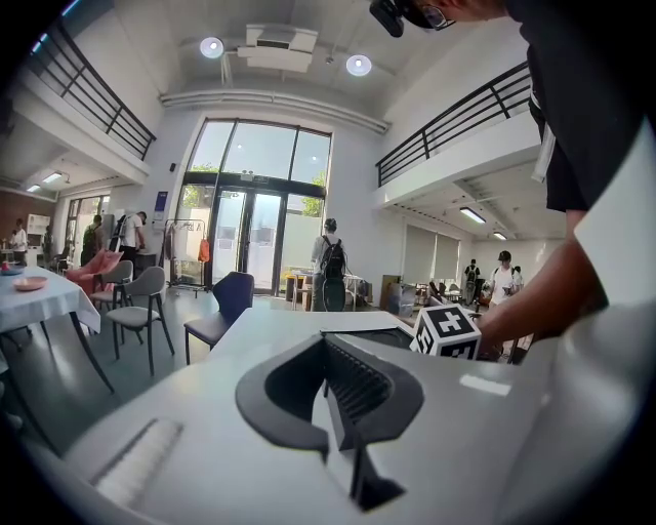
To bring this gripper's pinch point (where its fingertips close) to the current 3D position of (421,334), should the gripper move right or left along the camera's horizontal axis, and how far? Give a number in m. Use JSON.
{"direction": "right", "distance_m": 0.136}

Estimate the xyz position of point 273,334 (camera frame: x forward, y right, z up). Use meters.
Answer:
(0.463, -0.170, -0.241)

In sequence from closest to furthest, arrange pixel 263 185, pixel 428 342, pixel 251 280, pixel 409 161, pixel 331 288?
pixel 428 342
pixel 251 280
pixel 331 288
pixel 409 161
pixel 263 185

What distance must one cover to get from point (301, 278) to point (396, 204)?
3.29 meters

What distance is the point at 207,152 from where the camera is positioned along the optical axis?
2.85 metres

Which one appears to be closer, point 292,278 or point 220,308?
point 220,308

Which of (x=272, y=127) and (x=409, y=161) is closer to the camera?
(x=409, y=161)

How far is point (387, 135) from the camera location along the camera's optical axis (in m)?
3.57

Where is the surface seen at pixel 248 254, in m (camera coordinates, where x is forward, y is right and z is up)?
(3.313, -1.743, 0.139)

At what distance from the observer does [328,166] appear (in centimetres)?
364.6

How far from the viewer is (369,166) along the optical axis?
12.701 ft

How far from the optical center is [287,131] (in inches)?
134.02

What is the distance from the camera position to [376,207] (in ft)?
12.52

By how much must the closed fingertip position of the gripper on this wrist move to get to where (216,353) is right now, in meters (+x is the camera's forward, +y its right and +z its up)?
(0.200, -0.282, -0.180)

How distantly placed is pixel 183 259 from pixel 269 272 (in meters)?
2.06

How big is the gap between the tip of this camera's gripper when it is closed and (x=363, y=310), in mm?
3584

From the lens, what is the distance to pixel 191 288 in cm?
289.1

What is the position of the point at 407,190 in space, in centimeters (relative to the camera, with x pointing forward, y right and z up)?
(264.7, 159.0, 137.2)

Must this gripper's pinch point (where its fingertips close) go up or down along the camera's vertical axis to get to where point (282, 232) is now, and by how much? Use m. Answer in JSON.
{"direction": "up", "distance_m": 0.717}

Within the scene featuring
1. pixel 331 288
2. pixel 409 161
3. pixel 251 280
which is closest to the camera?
pixel 251 280

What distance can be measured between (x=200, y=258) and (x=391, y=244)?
15.274 feet

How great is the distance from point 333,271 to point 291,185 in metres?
2.45

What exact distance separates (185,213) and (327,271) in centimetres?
356.1

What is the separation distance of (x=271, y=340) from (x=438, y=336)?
1.416 feet

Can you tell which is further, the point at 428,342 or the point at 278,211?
the point at 278,211

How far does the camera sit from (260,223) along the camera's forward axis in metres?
3.35

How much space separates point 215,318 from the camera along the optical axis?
3.656 feet
